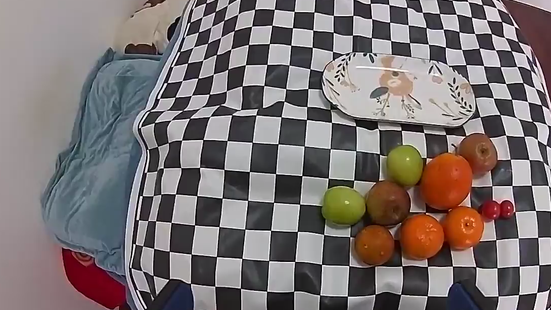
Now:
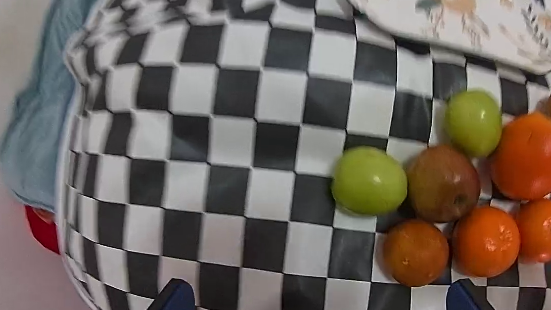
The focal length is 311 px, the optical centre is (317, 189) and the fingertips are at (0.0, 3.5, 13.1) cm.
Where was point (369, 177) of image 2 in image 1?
[342, 201]
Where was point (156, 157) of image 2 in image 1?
[216, 196]
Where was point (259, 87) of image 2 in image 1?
[277, 154]
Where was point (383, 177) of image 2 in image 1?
[350, 200]
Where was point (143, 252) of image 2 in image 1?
[205, 255]
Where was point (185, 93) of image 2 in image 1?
[232, 158]
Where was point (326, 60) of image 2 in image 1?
[315, 137]
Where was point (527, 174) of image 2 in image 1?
[441, 191]
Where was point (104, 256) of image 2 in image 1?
[175, 258]
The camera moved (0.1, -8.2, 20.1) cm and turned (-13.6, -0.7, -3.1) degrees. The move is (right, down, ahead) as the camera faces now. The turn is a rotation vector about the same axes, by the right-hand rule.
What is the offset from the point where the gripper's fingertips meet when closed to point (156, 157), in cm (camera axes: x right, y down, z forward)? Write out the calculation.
Match in image 1: (216, 196)
Lens distortion: too large to triangulate
Depth ≈ 28.5 cm
Right of the camera ≈ -16.4 cm
Down from the camera ≈ -3.3 cm
Offset = (right, down, depth) - fingertips = (-16.4, -3.3, 28.5) - (0.0, 3.5, 13.1) = (-16.4, -6.8, 15.4) cm
Between the fingers? no
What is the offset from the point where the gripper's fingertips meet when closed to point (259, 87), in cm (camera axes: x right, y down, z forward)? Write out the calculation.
Match in image 1: (277, 154)
Lens distortion: small
With the camera's turn undone = (277, 154) rotated by (13.6, 0.7, 3.1) degrees = (283, 74)
Disparity in x = 283 - 259 = 24 px
Pixels from centre = 283 - 317 = -34 px
Depth = (focal length × move right - pixels from centre × move ahead) / disparity = (311 × 0.1 - (-34) × 20.1) / 24 = (31.1 - (-683.4)) / 24 = 714.5 / 24 = 29.8 cm
Right of the camera ≈ -5.9 cm
Down from the camera ≈ -10.3 cm
Offset = (right, down, depth) - fingertips = (-5.9, -10.3, 29.8) - (0.0, 3.5, 13.1) = (-5.9, -13.8, 16.7) cm
Between the fingers? no
